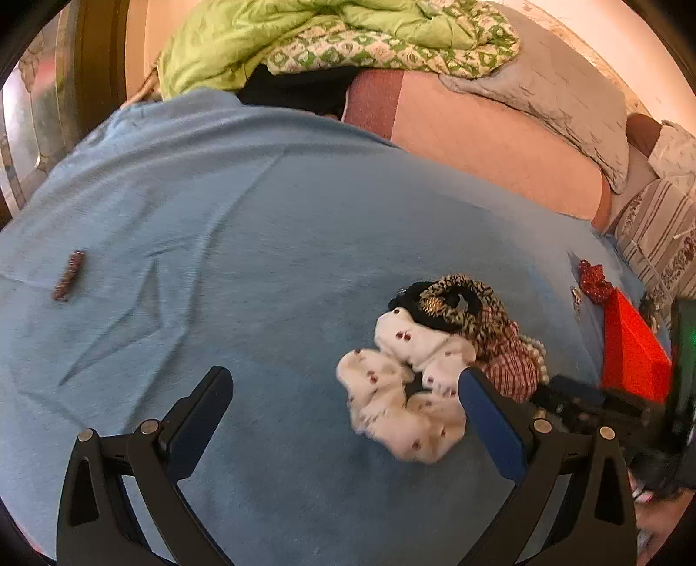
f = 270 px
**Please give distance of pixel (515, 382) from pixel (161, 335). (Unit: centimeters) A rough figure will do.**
About 23 centimeters.

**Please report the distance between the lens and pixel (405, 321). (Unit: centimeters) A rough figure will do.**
About 15 centimeters.

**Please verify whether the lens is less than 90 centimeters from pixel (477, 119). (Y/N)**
Y.

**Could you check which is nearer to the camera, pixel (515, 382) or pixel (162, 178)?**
Pixel (515, 382).

